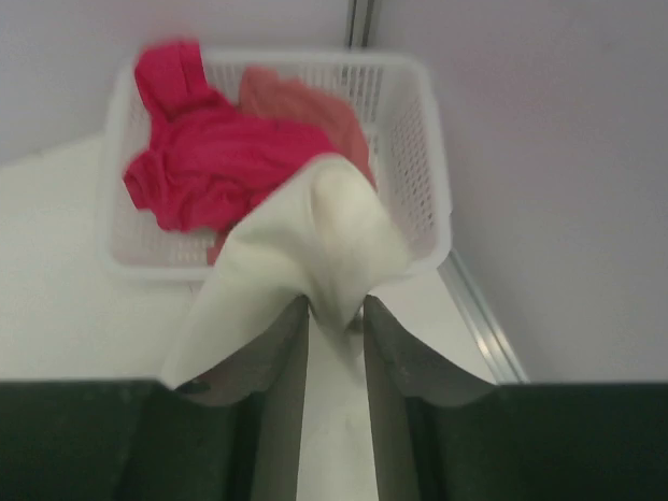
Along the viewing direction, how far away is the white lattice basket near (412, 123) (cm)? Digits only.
50

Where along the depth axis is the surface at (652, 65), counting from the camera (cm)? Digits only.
26

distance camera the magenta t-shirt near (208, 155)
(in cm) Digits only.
44

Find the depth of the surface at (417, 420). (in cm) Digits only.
5

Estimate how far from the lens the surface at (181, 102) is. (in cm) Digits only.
48

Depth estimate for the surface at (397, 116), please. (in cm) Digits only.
53

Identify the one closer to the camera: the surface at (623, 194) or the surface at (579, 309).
surface at (623, 194)

